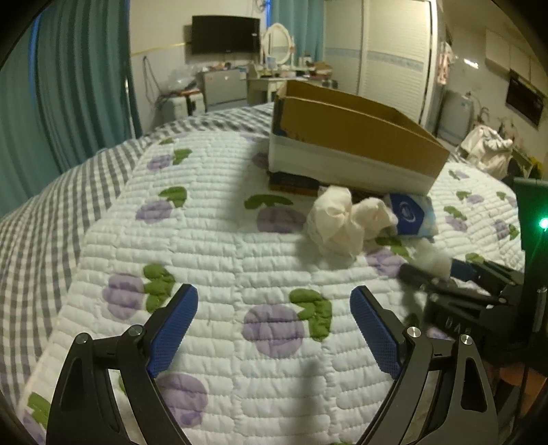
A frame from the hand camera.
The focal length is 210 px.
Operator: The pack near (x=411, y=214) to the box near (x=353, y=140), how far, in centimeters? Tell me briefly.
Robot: About 10.9 cm, straight-line.
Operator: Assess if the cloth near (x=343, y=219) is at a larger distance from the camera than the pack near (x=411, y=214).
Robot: no
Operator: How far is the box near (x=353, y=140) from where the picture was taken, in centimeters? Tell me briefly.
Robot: Somewhere near 18.7 cm.
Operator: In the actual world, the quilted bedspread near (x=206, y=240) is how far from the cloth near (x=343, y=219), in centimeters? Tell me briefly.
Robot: Roughly 12.4 cm in a straight line.
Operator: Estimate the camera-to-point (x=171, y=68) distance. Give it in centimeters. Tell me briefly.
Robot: 131.2 cm or so.
